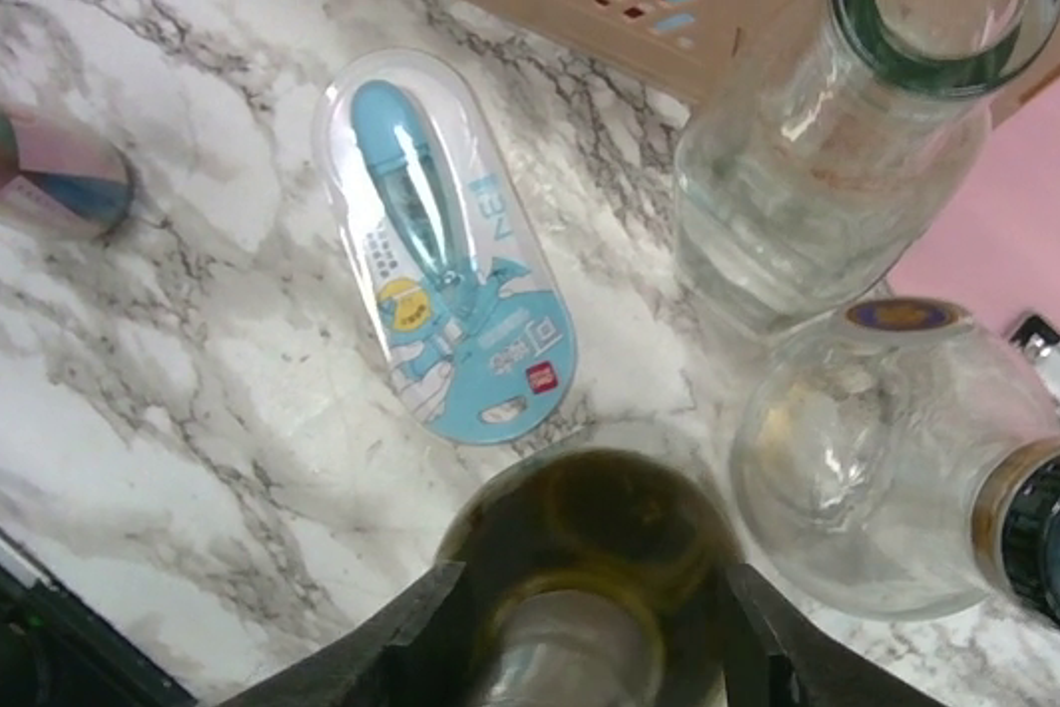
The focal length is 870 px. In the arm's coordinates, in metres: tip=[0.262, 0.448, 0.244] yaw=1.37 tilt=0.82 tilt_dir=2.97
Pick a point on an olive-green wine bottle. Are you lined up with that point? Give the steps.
Olive-green wine bottle: at (592, 542)
Where the gripper would land if lowered straight down: (603, 576)
Offset right in the picture ~ -0.003 m
Offset up in the picture ~ 0.005 m
Picture right, in the arm's axes = (cos(yaw), sin(yaw)) = (cos(1.37), sin(1.37)) = (0.199, 0.980)
Picture up, in the arm's axes = (-sin(yaw), cos(yaw)) = (-0.980, 0.199)
Move = offset right * picture right + offset up * picture up = -0.003 * (0.199, 0.980) + 0.005 * (-0.980, 0.199) = (-0.005, -0.002) m
Target = tip + move = (0.262, 0.448) + (-0.005, -0.002) = (0.257, 0.446) m
Distance to move = sqrt((-0.005)**2 + (-0.002)**2) = 0.005 m
Lined up (within 0.02 m)? 0.005 < 0.02, so yes
